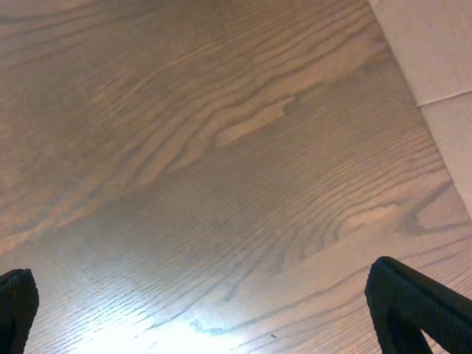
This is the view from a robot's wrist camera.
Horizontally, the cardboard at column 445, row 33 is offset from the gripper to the right.
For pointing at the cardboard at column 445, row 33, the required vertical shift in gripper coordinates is up.
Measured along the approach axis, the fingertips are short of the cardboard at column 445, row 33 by 0.332 metres.
